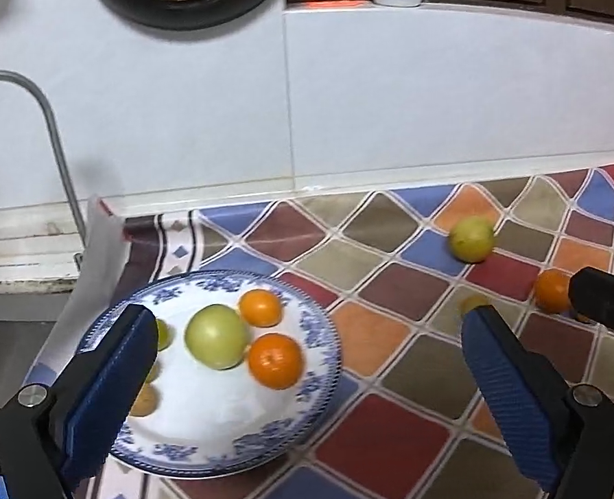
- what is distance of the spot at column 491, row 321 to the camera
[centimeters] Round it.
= 10
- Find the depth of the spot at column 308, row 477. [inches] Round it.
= 9
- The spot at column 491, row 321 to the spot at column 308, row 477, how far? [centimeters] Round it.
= 19
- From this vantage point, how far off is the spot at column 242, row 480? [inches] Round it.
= 9
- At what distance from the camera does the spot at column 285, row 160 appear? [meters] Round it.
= 0.46
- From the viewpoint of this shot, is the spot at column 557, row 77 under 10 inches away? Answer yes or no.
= No.
